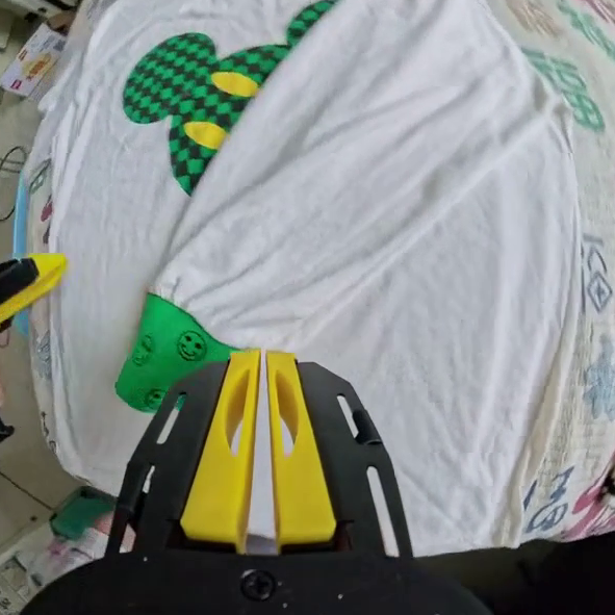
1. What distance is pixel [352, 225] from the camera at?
21.5 centimeters.
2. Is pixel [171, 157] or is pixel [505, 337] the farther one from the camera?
Pixel [171, 157].
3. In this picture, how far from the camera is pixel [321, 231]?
21.7 centimeters.
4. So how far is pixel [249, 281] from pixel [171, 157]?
14.6 centimeters.
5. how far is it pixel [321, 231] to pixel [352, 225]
2.3 centimeters.
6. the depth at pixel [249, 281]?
22.5 centimeters.
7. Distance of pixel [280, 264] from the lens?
22.2 centimeters.
